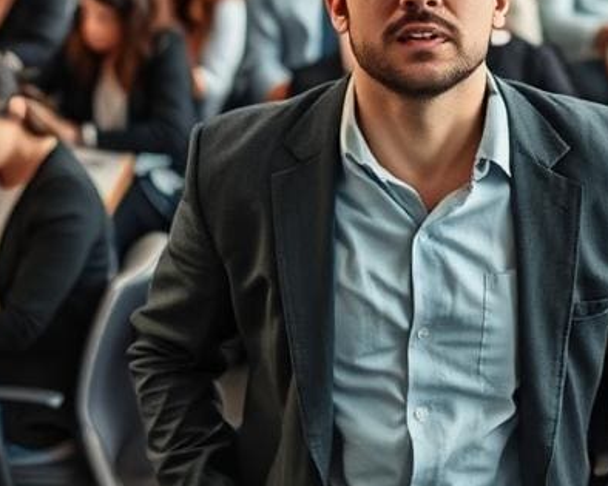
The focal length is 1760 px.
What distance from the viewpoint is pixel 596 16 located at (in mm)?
6004

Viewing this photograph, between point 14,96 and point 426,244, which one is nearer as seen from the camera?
point 426,244

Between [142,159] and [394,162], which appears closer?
[394,162]

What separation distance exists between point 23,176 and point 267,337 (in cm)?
162

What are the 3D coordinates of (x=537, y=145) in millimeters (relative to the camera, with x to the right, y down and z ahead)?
(270, -112, 2022)

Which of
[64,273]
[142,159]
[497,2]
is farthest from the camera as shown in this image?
[142,159]

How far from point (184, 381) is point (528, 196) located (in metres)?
0.49

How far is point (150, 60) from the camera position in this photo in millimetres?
4756

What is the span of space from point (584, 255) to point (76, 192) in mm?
1698

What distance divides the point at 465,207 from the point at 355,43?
0.74 feet

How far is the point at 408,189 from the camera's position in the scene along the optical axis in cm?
201

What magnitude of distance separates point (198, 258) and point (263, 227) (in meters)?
0.11

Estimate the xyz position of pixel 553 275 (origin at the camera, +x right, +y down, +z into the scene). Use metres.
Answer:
(0.28, 0.04, 2.00)

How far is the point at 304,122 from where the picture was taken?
6.77ft

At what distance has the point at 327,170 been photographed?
2.00 metres

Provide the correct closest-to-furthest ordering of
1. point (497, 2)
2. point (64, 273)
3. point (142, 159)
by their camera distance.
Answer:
point (497, 2), point (64, 273), point (142, 159)

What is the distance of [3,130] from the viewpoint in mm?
3514

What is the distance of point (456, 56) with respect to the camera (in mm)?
1909

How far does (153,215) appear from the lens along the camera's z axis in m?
4.67

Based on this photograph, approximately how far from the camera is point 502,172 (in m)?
2.01

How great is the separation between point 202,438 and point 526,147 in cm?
54

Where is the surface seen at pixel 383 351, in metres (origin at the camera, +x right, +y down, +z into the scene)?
(0.09, 0.12, 2.02)

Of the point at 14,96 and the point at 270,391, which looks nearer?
the point at 270,391
